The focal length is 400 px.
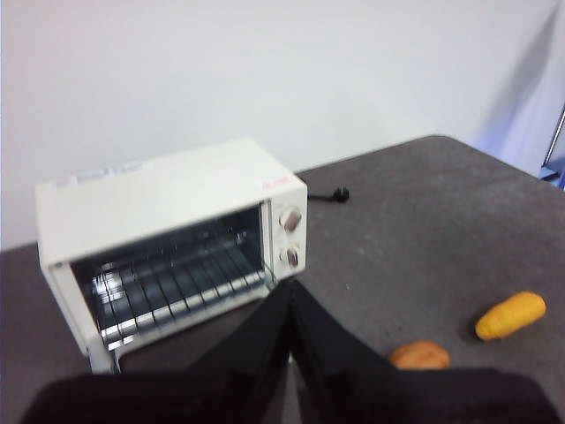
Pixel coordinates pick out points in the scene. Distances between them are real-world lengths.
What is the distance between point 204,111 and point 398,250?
1.626ft

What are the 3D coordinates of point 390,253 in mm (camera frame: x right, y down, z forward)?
(197, 79, 781)

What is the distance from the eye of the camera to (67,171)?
78.9 centimetres

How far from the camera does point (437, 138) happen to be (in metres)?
1.22

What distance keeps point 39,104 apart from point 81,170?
144 millimetres

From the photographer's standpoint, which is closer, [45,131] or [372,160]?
[45,131]

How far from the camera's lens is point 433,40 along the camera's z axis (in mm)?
1058

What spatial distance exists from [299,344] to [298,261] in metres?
0.58

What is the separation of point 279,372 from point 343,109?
3.259ft

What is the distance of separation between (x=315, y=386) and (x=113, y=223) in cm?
49.8

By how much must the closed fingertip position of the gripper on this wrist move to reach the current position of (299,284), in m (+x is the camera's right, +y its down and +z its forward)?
(0.002, -0.006, 0.006)

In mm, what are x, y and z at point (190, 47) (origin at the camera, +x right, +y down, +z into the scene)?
(-190, -317, 771)

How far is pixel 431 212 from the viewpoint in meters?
0.90

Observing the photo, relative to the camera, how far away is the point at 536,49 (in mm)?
1287

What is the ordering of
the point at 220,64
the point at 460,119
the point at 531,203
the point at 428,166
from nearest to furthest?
1. the point at 220,64
2. the point at 531,203
3. the point at 428,166
4. the point at 460,119

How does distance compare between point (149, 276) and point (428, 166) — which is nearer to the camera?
point (149, 276)

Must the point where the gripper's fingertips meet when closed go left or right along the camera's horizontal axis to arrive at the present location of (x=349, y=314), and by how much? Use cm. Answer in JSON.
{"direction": "right", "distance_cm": 9.7}

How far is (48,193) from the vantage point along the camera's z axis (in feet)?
1.92

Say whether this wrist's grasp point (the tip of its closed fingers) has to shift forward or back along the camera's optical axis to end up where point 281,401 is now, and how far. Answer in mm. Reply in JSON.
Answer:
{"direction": "back", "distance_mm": 17}

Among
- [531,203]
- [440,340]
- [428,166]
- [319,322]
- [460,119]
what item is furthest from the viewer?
[460,119]

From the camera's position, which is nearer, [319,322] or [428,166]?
[319,322]

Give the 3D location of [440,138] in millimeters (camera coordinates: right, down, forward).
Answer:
(458, -225, 1216)

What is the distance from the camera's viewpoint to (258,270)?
2.229ft

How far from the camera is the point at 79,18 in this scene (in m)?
0.66

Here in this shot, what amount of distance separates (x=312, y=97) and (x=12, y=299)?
2.420ft

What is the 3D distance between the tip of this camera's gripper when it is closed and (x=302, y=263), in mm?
571

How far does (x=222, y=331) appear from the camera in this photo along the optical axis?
62.9cm
